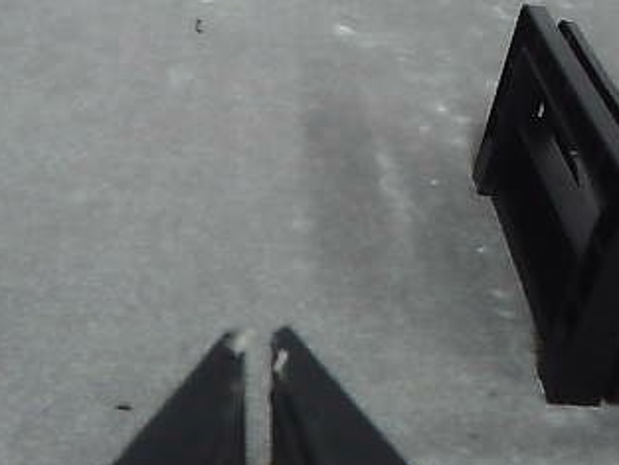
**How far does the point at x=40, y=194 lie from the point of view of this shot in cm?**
33.0

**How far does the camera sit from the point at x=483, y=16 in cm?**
50.9

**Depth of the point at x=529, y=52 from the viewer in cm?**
32.1

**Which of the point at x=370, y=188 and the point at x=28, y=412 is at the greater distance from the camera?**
point at x=370, y=188

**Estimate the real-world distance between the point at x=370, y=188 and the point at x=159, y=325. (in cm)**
11.4

